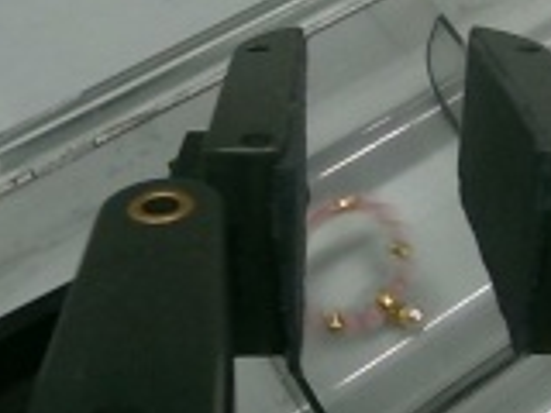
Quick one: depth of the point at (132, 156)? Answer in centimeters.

13.1

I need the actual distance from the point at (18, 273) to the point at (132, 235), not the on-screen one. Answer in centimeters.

8.2

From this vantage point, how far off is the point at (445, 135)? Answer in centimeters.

15.9

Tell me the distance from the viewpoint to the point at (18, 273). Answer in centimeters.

14.8

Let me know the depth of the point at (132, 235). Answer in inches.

2.9

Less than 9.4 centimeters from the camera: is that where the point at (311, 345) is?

Nope.

